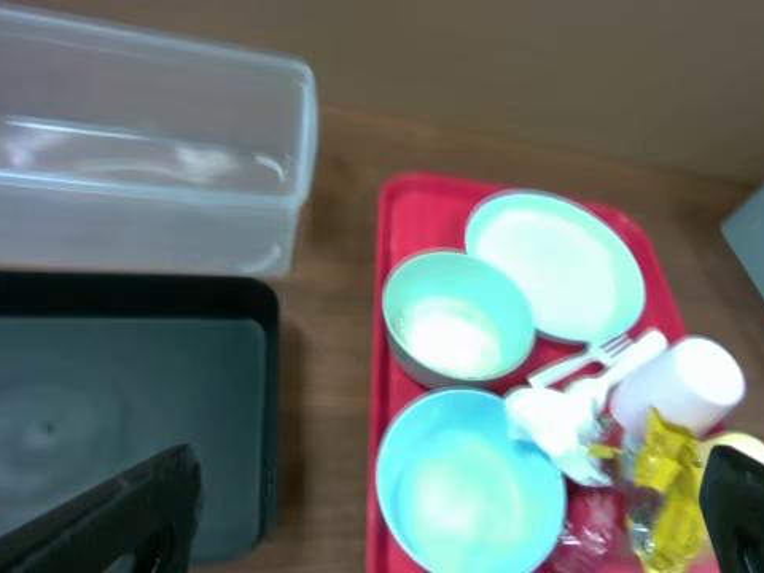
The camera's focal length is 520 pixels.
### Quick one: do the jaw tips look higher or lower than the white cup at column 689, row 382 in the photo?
In the photo, the jaw tips appear lower than the white cup at column 689, row 382.

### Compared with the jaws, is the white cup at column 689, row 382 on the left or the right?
Right!

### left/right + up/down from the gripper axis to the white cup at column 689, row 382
Move the gripper 16.8 centimeters to the right and 15.2 centimeters down.

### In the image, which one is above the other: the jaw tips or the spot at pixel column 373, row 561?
In the image, the jaw tips are above the spot at pixel column 373, row 561.

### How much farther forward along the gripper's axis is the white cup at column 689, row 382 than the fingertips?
Looks like 23.1 centimeters.

